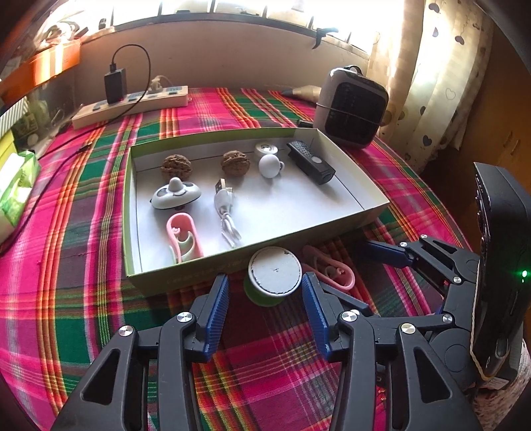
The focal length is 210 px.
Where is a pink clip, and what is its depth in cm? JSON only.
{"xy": [332, 270], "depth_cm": 16.0}
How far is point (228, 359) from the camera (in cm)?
11.2
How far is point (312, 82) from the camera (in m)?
0.522
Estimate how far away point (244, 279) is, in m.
0.141
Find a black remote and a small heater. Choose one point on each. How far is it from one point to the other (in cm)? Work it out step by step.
Black remote: at (310, 162), depth ≈ 22.1 cm
Small heater: at (352, 106), depth ≈ 26.2 cm
Offset in the image plane ≈ 14.3 cm
Depth offset = 26.2 - 22.1 = 4.1 cm
Distance = √(offset in the image plane² + depth offset²) = √(14.3² + 4.1²) = 14.9 cm
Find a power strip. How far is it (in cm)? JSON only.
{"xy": [161, 101], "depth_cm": 29.0}
